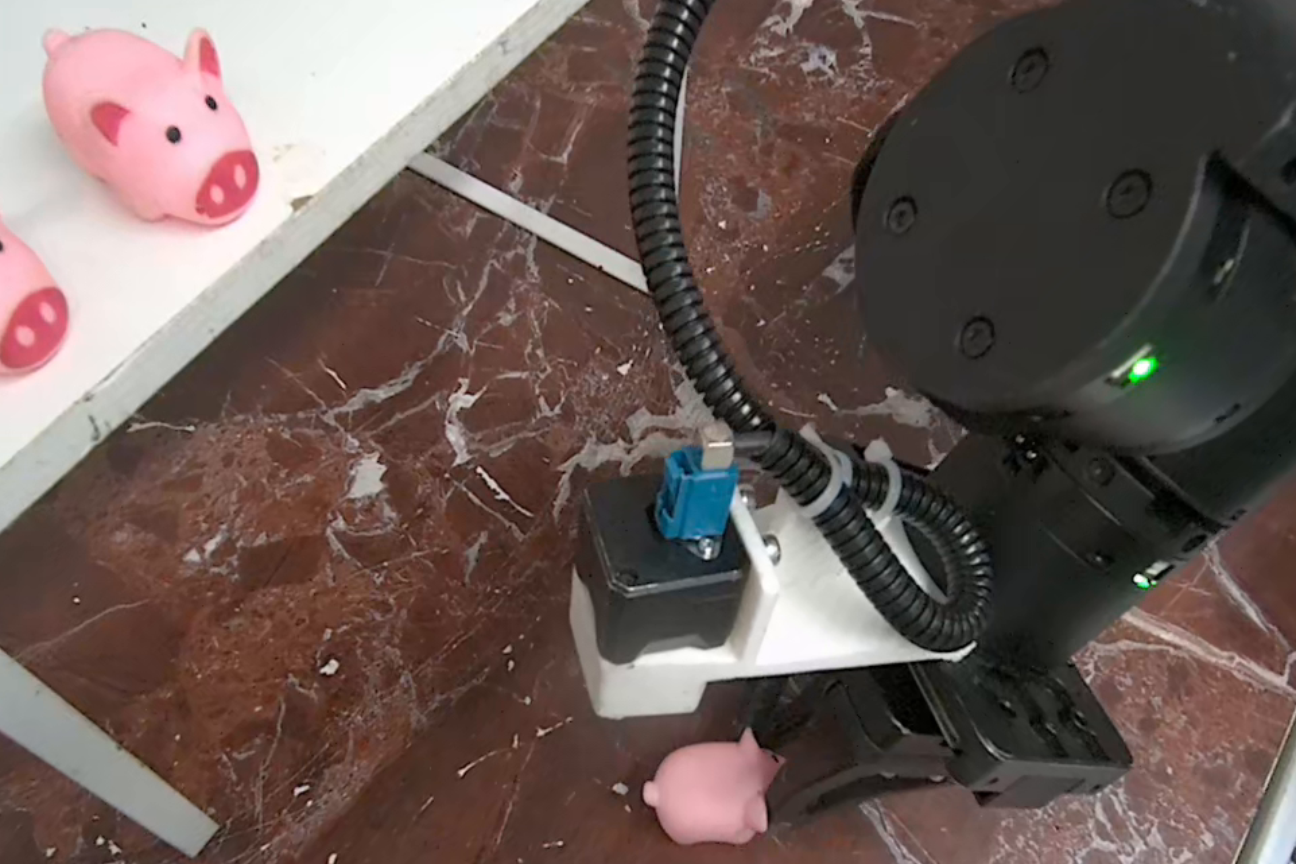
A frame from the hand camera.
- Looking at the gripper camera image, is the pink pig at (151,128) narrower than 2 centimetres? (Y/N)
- N.
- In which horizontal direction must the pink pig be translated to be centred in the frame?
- Right.
